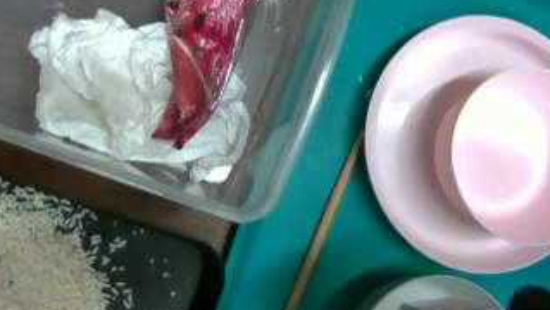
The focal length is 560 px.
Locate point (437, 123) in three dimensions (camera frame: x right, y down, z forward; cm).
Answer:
(11.9, -2.4, 42.2)

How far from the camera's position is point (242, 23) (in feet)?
1.150

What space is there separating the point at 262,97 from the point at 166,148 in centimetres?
8.4

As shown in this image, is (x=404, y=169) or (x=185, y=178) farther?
(x=404, y=169)

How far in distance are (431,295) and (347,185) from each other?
0.313 feet

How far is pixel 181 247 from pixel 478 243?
214mm

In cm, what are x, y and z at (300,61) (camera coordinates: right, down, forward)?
(1.7, -6.5, 38.3)

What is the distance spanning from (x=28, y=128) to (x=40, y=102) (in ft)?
0.162

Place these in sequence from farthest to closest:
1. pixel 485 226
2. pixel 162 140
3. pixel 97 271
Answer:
1. pixel 485 226
2. pixel 97 271
3. pixel 162 140

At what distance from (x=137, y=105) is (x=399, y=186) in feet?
0.644

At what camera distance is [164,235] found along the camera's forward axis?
15.24 inches

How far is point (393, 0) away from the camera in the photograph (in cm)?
42.2

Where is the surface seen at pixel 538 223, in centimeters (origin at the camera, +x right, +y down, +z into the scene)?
(19.1, 4.9, 42.3)

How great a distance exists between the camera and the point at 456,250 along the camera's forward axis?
41.7 centimetres

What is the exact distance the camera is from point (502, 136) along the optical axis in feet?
1.409

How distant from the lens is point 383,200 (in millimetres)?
401

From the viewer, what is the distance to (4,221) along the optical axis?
0.362m

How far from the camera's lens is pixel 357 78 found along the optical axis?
0.417 m

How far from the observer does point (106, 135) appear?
33.0 cm

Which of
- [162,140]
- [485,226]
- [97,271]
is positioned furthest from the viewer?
[485,226]

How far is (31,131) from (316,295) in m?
0.227

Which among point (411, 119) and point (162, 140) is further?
point (411, 119)

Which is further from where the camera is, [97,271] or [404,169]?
[404,169]
